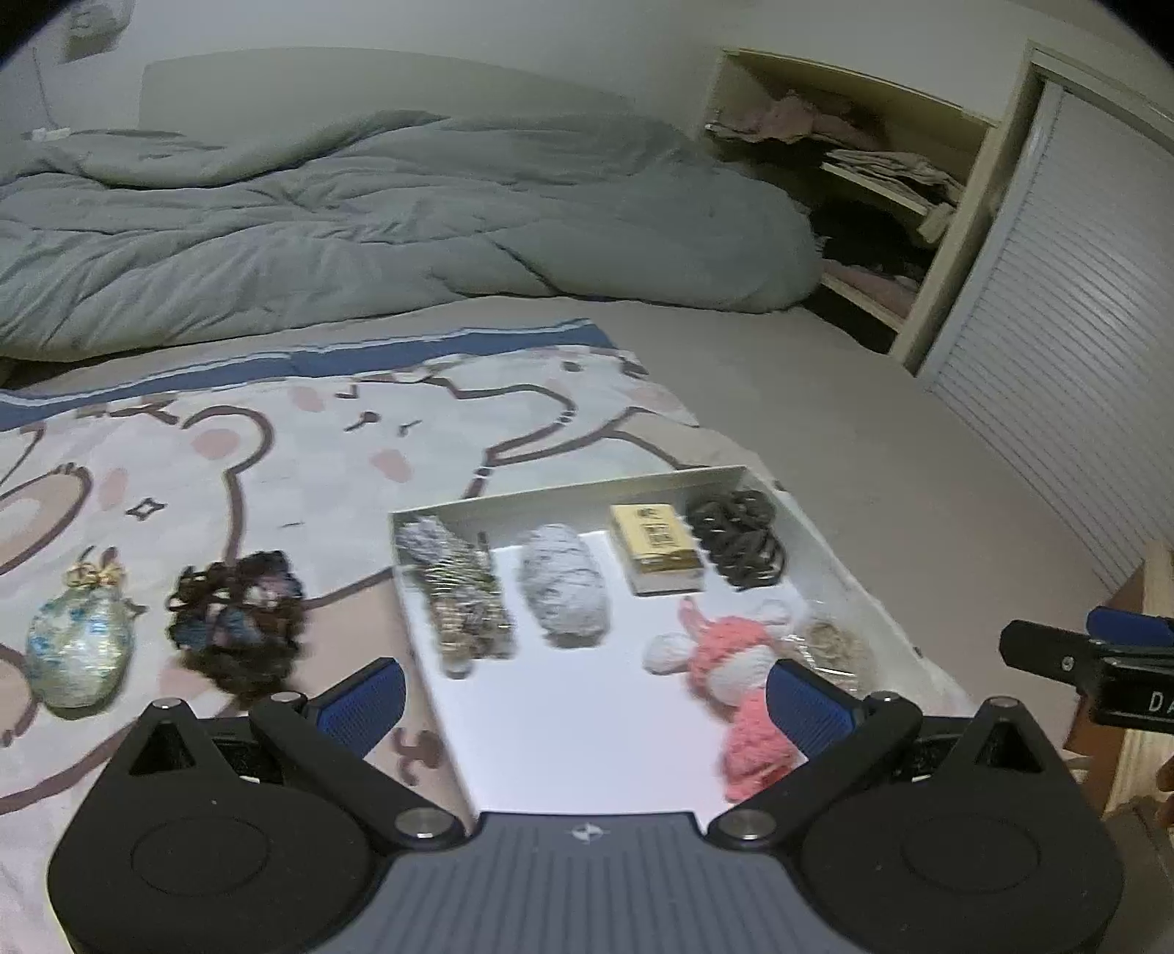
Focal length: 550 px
Kindly provide the distance between the grey duvet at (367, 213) and the dark scrunchie at (235, 617). Use cm. Return JSON.

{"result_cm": 67.9}

Before I do anything, I need to know how wide the grey knitted roll is. Use cm. Return JSON.

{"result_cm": 5.3}

In terms of distance to the camera, which is greater: the yellow box or the pink knitted doll? Return JSON.

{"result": "yellow box"}

Seen from the camera, which is farther off, the bear-print blanket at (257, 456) or the white tray? Return JSON.

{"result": "bear-print blanket"}

